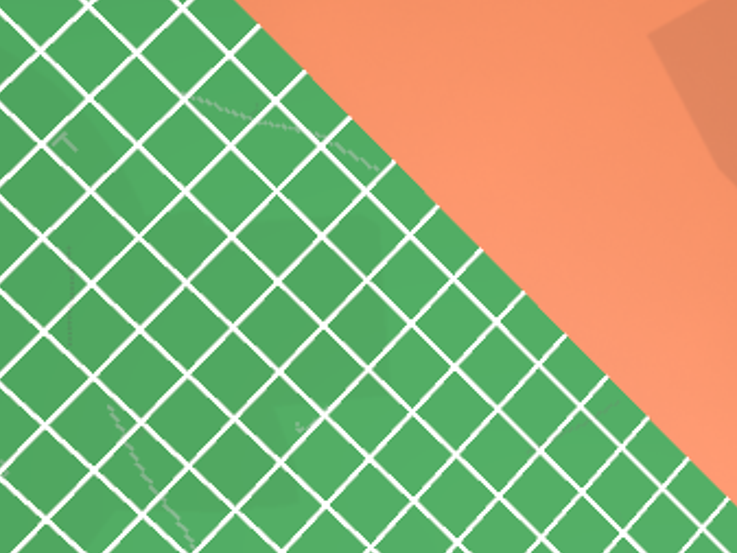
Give me the range from the camera to the surface at (147, 536).
171mm
Give the depth of the surface at (436, 7) relative to the camera.
180mm
How much distance separates the camera from the surface at (38, 276)?
168mm
What's the z-distance of the surface at (390, 53) from the camera?
178mm
how far away is the surface at (648, 81) from the camera in this shot
186mm
Does the surface at (700, 490) sit beyond the 150mm mark from the camera?
Yes
How far is the surface at (410, 27) from me, looking through this camera?
179mm
